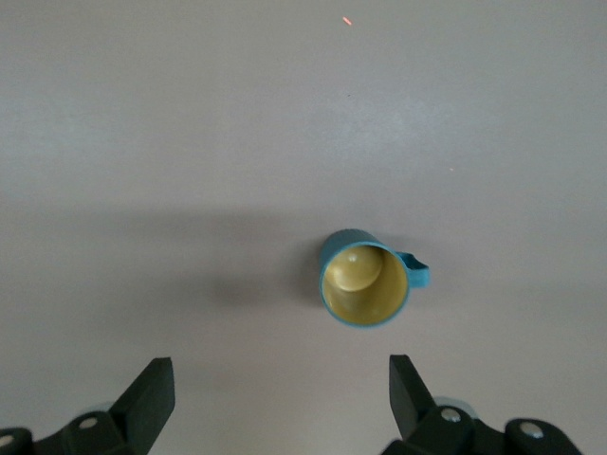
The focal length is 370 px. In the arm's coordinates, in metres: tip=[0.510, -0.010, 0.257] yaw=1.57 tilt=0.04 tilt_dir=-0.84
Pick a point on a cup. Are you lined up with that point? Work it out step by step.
Cup: pixel (367, 279)
Spot straight below the gripper: (300, 249)
Error right in the image ≈ 0.075 m
Error up in the image ≈ -0.034 m
Image right, in the arm's axes = (cos(yaw), sin(yaw)) = (cos(1.57), sin(1.57)) = (0.001, 1.000)
Image up, in the arm's axes = (-sin(yaw), cos(yaw)) = (-1.000, 0.001)
Move = error right × image right + error up × image up = 0.075 × (0.001, 1.000) + (-0.034) × (-1.000, 0.001) = (0.034, 0.075) m
New position = tip + move = (0.510, -0.010) + (0.034, 0.075) = (0.544, 0.065) m
Distance to move = √(0.034² + 0.075²) = 0.082 m
Lined up (within 0.02 m)? 0.082 ≥ 0.02, so no
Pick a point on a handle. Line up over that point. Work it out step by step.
Handle: pixel (418, 270)
Spot straight below the gripper: (300, 249)
Error right in the image ≈ 0.113 m
Error up in the image ≈ -0.007 m
Image right, in the arm's axes = (cos(yaw), sin(yaw)) = (cos(1.57), sin(1.57)) = (0.001, 1.000)
Image up, in the arm's axes = (-sin(yaw), cos(yaw)) = (-1.000, 0.001)
Move = error right × image right + error up × image up = 0.113 × (0.001, 1.000) + (-0.007) × (-1.000, 0.001) = (0.007, 0.113) m
New position = tip + move = (0.510, -0.010) + (0.007, 0.113) = (0.517, 0.103) m
Distance to move = √(0.007² + 0.113²) = 0.113 m
Already lined up (within 0.02 m)? 0.113 ≥ 0.02, so no
